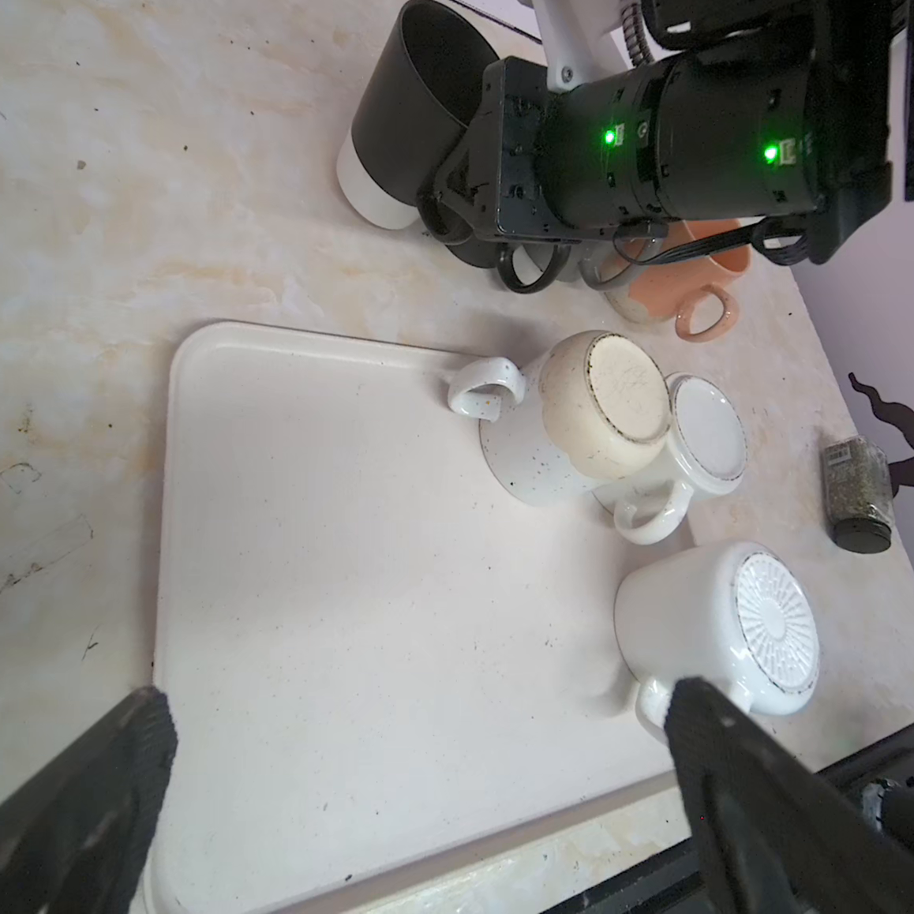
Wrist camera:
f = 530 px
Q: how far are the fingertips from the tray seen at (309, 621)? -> 19.6 cm
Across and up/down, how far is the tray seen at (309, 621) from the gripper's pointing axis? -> left by 5.4 cm, then down by 12.4 cm
